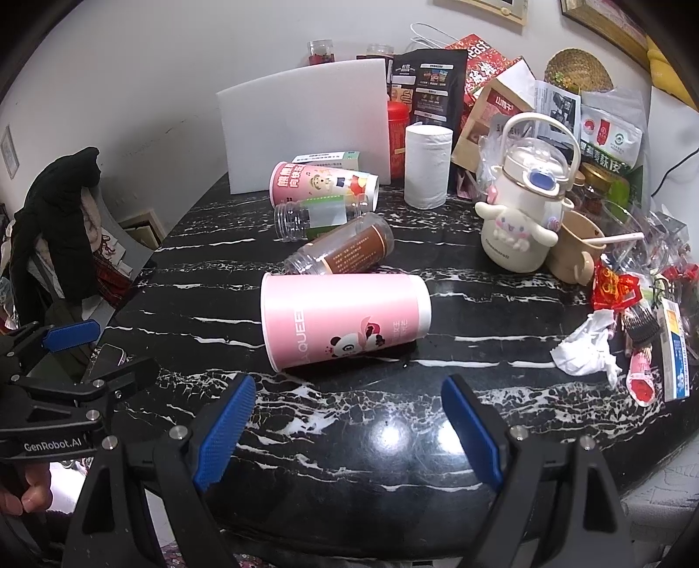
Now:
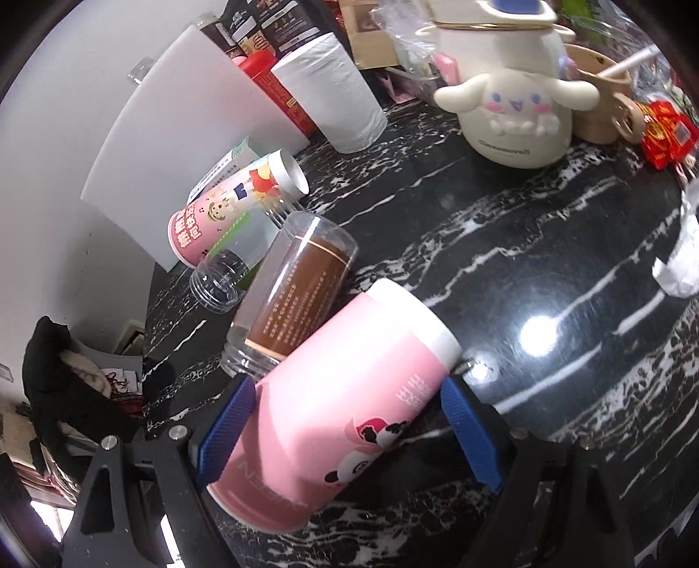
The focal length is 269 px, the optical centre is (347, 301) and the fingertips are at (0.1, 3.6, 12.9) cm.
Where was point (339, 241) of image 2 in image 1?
[388, 243]
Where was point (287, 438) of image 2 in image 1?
[325, 308]
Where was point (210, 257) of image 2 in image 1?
[294, 205]
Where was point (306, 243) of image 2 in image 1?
[376, 232]
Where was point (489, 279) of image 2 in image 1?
[450, 304]
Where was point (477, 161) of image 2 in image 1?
[480, 252]
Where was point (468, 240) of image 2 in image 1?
[450, 282]
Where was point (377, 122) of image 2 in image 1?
[439, 199]
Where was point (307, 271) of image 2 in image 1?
[369, 244]
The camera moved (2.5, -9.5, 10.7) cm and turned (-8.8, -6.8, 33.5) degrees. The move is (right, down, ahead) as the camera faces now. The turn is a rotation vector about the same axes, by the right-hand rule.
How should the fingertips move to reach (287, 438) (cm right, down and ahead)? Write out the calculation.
Same point in image 1: (325, 308)
Lens distortion: too large to triangulate
Estimated depth: about 10.1 cm
Right of the camera: about -2.6 cm
Down from the camera: about 5.8 cm
From the fingertips = (right, down, depth) - fingertips = (-2.6, 5.8, 10.1) - (0.1, 3.6, 12.9) = (-2.7, 2.2, -2.8) cm
Is that point where the fingertips would close? maybe
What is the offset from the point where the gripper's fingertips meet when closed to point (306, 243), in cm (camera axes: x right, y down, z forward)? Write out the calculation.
Same point in image 1: (376, 232)
Lens distortion: small
Corrected for the turn = (376, 232) rotated by (8.8, 6.8, -33.5) degrees = (351, 173)
Shift in y = 173 - 243 = -70 px
Pixels from centre = 173 - 301 = -128 px
Depth = (focal length * move down - pixels from centre * move ahead) / shift = (269 * (-9.5) - (-128) * 10.7) / (-70) = (-2555.5 - (-1369.6)) / (-70) = -1185.9 / (-70) = 16.9 cm
Right of the camera = (x - centre x) * depth / focal length = (306 - 347) * 16.9 / 269 = -2.6 cm
Down from the camera = (y - centre y) * depth / focal length = (243 - 301) * 16.9 / 269 = -3.6 cm
From the fingertips = (right, down, depth) - fingertips = (-2.6, -3.6, 16.9) - (0.1, 3.6, 12.9) = (-2.7, -7.2, 4.0) cm
Is that point where the fingertips would close? no
